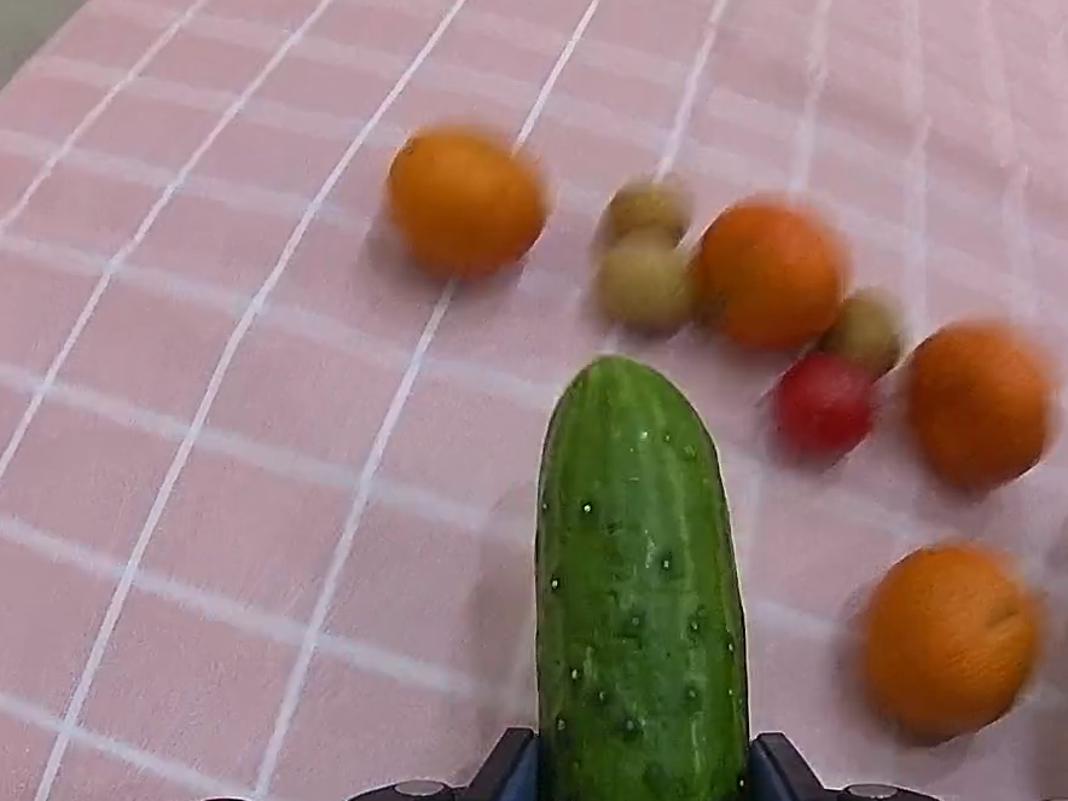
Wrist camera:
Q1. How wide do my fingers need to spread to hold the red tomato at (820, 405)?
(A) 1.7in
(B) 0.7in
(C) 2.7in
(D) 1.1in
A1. D

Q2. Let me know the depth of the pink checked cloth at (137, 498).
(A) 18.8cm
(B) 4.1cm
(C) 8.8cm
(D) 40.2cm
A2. A

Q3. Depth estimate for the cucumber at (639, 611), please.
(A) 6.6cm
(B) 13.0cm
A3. B

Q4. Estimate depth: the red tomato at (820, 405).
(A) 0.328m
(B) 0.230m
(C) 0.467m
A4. B

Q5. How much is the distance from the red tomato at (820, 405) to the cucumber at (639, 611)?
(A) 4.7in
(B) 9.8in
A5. A

